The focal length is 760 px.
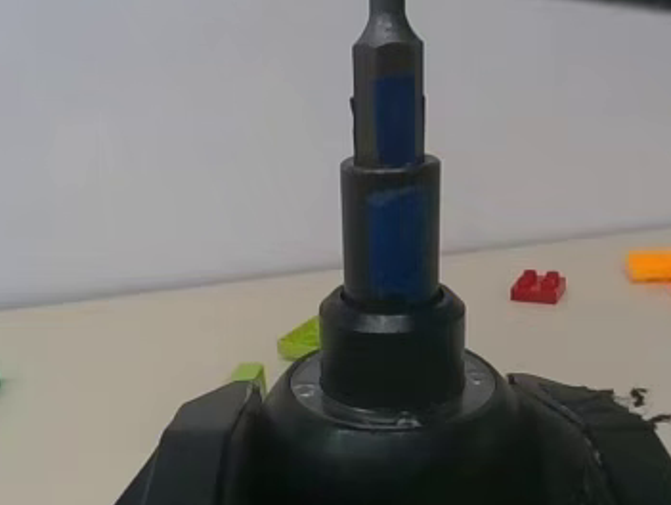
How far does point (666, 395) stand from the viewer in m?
0.419

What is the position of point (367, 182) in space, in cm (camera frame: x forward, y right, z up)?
(7.9, 0.3, 0.7)

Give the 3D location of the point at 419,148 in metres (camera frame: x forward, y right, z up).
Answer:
(0.081, 0.009, 0.011)

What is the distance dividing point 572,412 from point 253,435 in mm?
35

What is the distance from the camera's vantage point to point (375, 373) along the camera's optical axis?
0.258 ft

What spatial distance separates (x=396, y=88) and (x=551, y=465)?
0.042 meters

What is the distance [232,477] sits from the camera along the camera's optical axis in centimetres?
7.0

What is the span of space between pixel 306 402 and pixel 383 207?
23 millimetres

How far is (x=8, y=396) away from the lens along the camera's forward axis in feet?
1.580

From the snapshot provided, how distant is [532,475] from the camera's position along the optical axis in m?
0.079

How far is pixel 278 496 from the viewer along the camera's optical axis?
79 millimetres

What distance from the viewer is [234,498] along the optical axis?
0.227 ft

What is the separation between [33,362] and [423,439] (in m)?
0.506

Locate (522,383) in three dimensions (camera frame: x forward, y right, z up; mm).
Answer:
(93, 23, -16)

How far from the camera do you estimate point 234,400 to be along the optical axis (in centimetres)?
8.5

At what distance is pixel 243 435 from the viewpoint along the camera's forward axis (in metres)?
0.079
